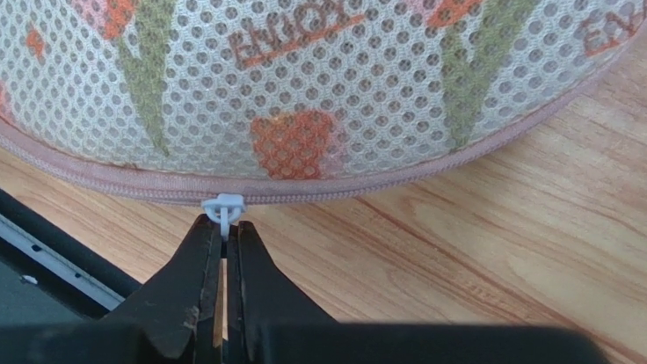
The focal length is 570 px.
- Give an estimate of the distance between pixel column 69, row 287 and pixel column 142, row 43. Report lengths in centimetres.
- I'd say 13.9 cm.
- Give an estimate of the distance between pixel column 623, row 142 and pixel column 134, row 124. Report lengths in centimetres.
- I'd say 11.1 cm.
- Give an estimate of the distance between pixel column 84, row 30 and pixel column 422, row 142. Report lengths in centimetres.
- I'd say 7.1 cm.
- how far away is pixel column 623, row 142 from the camera in this shot
Report lengths in centimetres.
- Depth: 14.3 cm.
- Please tell me the depth of pixel column 84, row 30 as seen from the camera. Report lengths in centimetres.
- Roughly 10.6 cm.
- Is pixel column 69, row 287 nearer to the camera than pixel column 106, row 20, or the other way round?
- Pixel column 106, row 20, I think.
